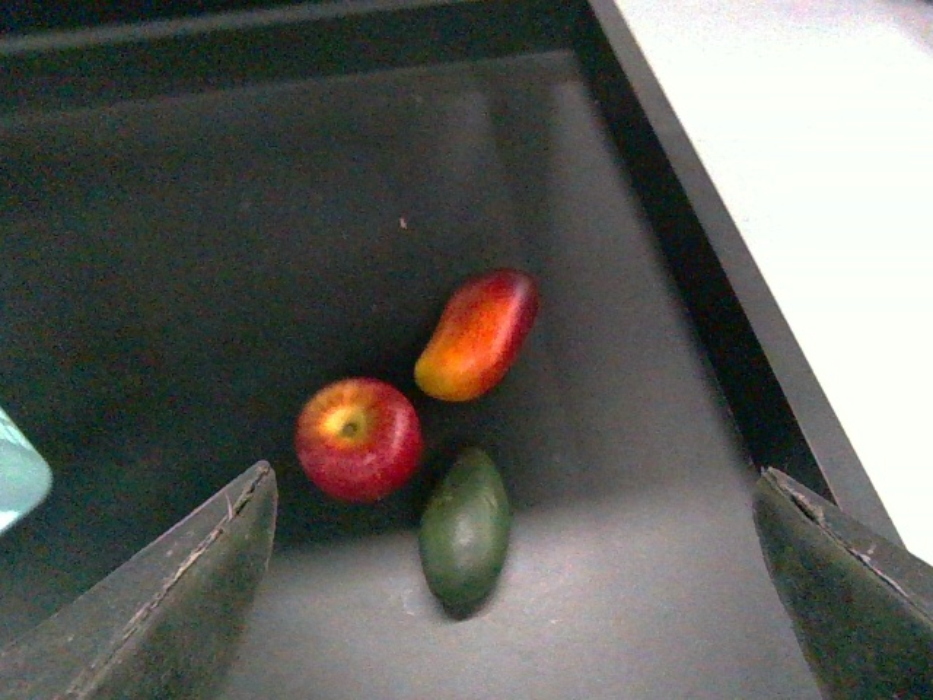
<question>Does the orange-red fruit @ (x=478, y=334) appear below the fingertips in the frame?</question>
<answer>no</answer>
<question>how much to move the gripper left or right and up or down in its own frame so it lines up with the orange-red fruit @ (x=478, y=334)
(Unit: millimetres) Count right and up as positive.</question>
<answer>[-1, -120]</answer>
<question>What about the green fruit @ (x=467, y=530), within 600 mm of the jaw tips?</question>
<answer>yes</answer>
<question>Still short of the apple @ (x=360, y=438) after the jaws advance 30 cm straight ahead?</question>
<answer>no</answer>
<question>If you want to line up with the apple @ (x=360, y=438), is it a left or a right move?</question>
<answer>left</answer>
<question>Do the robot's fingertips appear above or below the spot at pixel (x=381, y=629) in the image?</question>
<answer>above</answer>
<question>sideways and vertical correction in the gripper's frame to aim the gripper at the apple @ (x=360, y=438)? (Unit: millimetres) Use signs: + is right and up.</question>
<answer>[-74, -151]</answer>
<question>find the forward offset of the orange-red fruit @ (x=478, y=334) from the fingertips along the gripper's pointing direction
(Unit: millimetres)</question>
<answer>282</answer>
